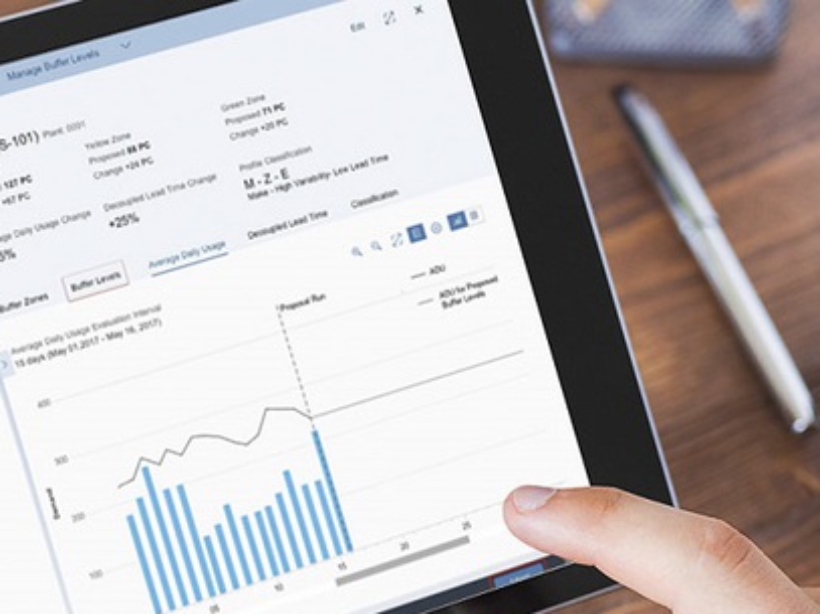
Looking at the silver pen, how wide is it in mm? 10 mm
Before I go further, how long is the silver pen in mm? 124 mm
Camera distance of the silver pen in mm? 769 mm
